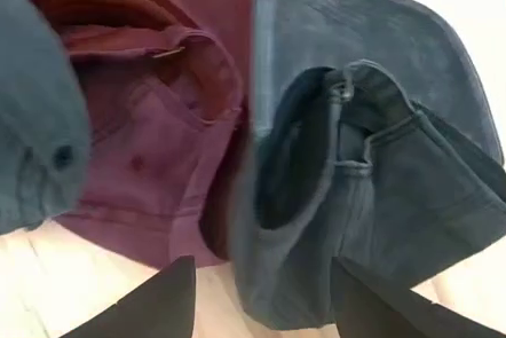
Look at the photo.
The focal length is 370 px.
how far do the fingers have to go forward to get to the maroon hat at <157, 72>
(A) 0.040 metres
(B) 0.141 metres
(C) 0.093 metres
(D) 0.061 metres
B
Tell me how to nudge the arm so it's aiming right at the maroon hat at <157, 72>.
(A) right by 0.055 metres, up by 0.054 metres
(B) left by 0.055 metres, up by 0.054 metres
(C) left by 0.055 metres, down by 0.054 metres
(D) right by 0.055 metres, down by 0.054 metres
B
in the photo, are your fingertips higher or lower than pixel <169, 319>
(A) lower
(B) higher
B
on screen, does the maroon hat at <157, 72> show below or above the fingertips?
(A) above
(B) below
A
